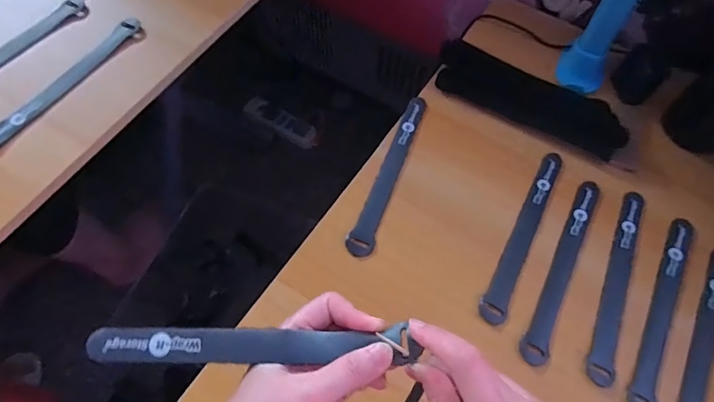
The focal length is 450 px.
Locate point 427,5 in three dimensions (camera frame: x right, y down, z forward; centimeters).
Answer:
(12.3, -34.1, 79.0)

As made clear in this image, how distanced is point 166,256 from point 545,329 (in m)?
0.66

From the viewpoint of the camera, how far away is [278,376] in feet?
0.83

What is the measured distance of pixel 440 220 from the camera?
44.8 centimetres

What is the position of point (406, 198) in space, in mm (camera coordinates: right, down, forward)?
(51, -3, 457)

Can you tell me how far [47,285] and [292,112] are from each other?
0.63 meters

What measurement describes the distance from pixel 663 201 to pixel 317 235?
0.36m

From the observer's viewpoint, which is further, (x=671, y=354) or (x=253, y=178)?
(x=253, y=178)

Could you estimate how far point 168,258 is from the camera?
32.12 inches

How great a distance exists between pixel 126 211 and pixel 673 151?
845 millimetres

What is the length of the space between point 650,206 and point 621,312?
5.19 inches

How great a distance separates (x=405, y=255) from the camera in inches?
16.74

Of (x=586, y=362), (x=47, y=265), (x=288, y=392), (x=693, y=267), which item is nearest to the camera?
(x=288, y=392)

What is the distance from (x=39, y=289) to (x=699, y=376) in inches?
40.88

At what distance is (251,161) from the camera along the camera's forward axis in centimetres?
99.3

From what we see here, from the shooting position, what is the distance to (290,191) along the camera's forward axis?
3.452 ft

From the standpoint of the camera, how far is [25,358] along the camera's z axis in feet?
2.77

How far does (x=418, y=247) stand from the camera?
1.411ft

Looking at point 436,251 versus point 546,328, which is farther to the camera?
point 436,251

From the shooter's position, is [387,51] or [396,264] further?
[387,51]

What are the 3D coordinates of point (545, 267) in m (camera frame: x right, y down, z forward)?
(0.178, 0.062, 0.419)

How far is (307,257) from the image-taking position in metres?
0.42

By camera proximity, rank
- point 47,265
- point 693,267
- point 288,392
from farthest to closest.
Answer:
1. point 47,265
2. point 693,267
3. point 288,392
